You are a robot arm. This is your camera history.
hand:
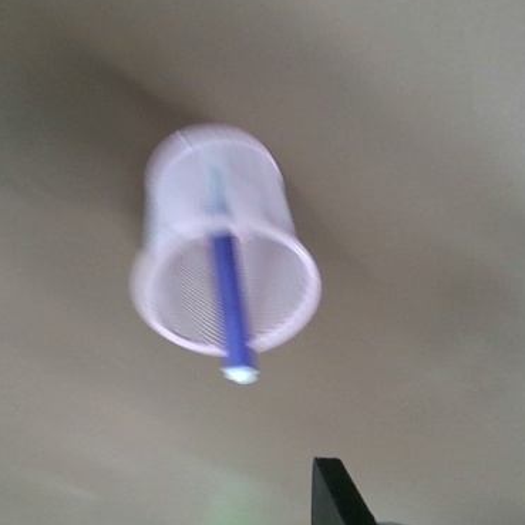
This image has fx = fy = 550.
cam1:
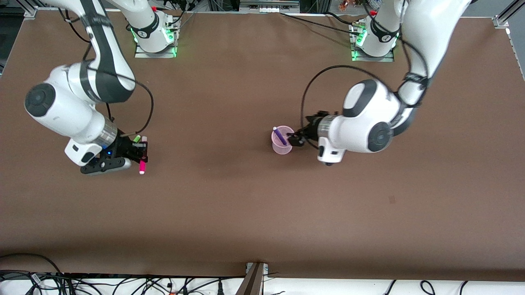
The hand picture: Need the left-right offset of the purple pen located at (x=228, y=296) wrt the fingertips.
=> 3.5 cm to the right to line up with the purple pen located at (x=228, y=296).
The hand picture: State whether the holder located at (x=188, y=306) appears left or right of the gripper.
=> The answer is right.
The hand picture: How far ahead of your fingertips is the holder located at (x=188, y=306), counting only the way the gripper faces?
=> 15.4 cm in the pointing direction.
